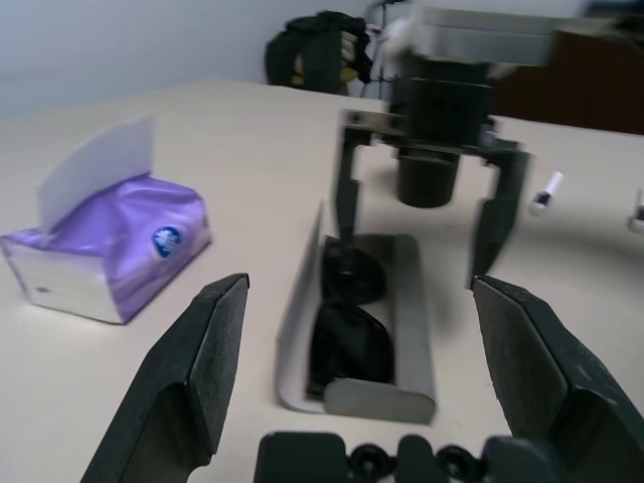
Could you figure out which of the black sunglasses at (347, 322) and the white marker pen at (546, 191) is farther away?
white marker pen

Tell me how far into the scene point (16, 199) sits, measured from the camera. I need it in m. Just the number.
0.464

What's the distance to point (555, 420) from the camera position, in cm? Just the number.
7.3

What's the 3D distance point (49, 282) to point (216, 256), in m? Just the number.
0.123

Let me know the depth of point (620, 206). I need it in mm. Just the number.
389

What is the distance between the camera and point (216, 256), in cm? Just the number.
34.5

